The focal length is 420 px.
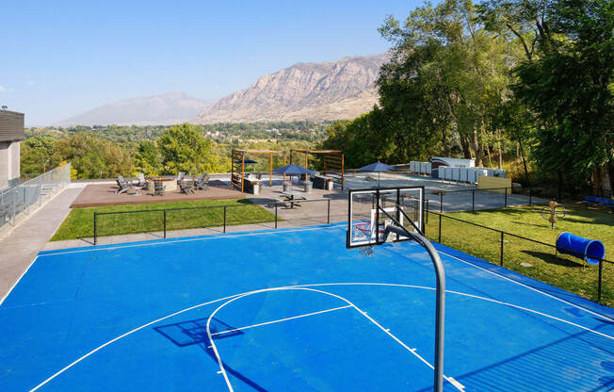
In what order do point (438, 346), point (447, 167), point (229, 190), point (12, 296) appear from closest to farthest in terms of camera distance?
point (438, 346)
point (12, 296)
point (229, 190)
point (447, 167)

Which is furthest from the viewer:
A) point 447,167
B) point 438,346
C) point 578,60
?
point 447,167

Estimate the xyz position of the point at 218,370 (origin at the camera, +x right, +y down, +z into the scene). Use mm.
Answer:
(-1949, 3866, 9242)

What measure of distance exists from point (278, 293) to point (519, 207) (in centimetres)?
2248

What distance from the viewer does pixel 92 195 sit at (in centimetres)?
3209

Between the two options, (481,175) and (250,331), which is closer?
(250,331)

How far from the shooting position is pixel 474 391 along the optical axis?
8625mm

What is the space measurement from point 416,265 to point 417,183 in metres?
25.9

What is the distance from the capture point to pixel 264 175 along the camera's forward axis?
159 ft

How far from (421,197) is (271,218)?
45.6ft

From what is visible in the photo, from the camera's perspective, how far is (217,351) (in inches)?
396

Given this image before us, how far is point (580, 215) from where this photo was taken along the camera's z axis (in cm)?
2672

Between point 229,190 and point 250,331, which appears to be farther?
point 229,190

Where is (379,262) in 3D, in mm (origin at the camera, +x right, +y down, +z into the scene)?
(2946, 2715, 17078)

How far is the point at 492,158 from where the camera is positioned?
60.3m

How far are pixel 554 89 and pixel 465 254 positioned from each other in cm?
1665

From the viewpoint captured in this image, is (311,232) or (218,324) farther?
(311,232)

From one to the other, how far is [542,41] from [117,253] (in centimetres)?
3327

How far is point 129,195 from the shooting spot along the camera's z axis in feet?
105

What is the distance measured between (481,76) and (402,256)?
110 ft

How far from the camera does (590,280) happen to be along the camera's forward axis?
48.6 feet

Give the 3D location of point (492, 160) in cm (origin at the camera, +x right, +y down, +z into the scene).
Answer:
(2644, -505, 5966)

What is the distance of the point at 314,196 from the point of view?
32.9 m
